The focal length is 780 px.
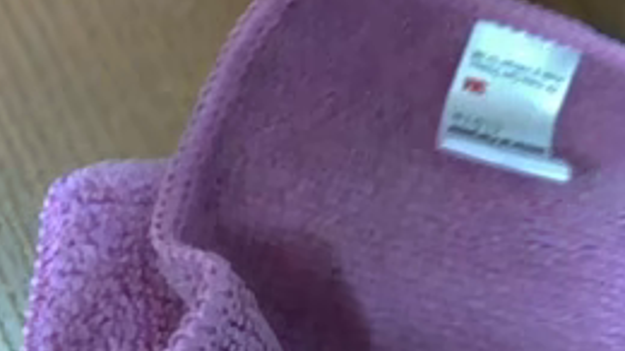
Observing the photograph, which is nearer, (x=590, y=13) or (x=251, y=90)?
(x=251, y=90)

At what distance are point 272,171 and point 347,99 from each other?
0.018 metres

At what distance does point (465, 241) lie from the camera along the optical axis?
136 mm

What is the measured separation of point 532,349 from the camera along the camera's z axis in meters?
0.131

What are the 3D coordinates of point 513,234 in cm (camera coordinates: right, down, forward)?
(3.6, 1.0, 13.6)

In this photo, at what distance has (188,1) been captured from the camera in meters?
0.188

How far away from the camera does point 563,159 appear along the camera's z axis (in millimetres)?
138

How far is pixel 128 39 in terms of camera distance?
7.29 inches

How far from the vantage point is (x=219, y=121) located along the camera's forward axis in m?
0.133

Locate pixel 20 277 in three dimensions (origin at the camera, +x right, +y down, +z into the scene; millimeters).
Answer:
(-61, 21, 166)

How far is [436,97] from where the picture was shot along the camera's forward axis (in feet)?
0.450

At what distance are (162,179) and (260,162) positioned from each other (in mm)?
17

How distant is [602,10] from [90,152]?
0.124 meters

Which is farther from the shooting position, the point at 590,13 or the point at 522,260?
the point at 590,13

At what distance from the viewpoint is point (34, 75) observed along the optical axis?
18.2 centimetres

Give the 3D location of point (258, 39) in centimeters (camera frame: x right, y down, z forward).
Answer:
(-0.9, -2.3, 13.3)

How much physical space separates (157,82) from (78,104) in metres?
0.018

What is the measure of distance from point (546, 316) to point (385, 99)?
4.7 centimetres

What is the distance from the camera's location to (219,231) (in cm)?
13.2

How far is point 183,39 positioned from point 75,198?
0.209 feet
